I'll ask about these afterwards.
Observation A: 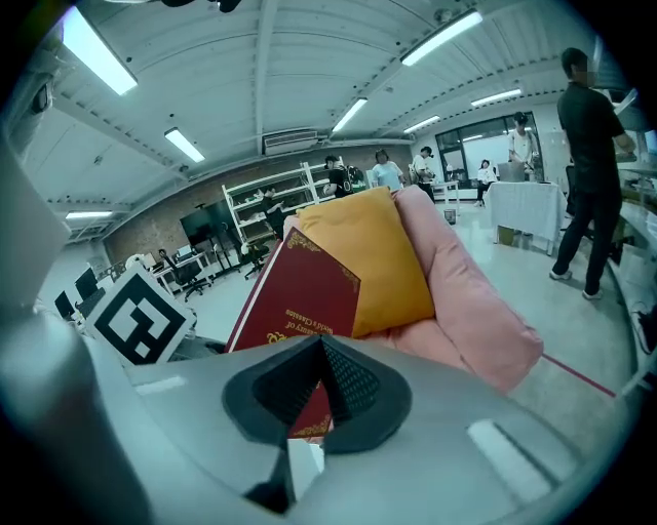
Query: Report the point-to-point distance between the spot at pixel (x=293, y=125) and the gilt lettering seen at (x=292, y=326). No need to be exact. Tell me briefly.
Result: roughly 4.1 m
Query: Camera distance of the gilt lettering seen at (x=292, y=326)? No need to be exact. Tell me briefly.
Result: 0.2 m or so.
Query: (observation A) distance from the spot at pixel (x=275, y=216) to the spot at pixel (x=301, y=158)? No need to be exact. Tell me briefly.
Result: It's about 2.1 m.
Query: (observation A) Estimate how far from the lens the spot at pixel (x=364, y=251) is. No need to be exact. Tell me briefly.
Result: 0.5 m or so.
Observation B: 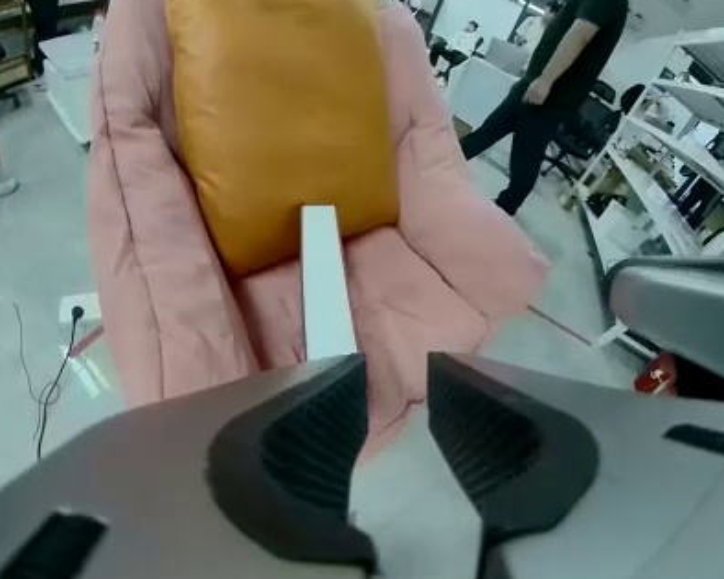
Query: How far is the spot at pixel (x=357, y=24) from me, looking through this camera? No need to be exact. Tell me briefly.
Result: Around 0.3 m.
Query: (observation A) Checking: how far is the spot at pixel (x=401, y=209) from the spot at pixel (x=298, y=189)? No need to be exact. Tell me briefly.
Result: Looks like 3.6 m.
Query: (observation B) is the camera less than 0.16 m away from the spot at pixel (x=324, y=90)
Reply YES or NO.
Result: NO.
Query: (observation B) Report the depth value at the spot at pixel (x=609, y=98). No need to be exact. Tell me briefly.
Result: Roughly 1.9 m.
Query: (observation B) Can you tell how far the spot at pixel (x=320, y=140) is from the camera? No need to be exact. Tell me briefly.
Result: I'd say 0.4 m.
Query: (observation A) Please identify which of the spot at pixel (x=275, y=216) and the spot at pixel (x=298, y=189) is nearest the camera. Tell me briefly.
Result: That's the spot at pixel (x=275, y=216).
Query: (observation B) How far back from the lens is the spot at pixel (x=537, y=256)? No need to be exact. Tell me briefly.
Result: I'd say 0.4 m.
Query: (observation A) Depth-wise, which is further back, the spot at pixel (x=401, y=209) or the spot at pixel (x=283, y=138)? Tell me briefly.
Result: The more distant is the spot at pixel (x=283, y=138).
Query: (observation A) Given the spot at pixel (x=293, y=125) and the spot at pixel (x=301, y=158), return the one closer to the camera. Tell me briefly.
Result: The spot at pixel (x=293, y=125) is closest.
